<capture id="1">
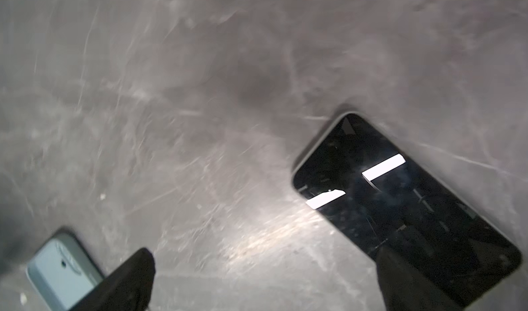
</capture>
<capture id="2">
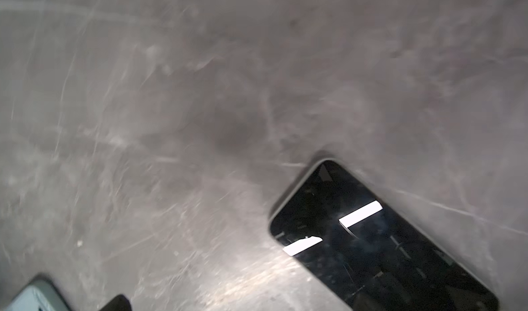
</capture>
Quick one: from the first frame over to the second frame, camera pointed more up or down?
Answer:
up
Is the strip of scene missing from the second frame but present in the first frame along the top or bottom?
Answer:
bottom
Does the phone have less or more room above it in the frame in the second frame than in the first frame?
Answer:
more
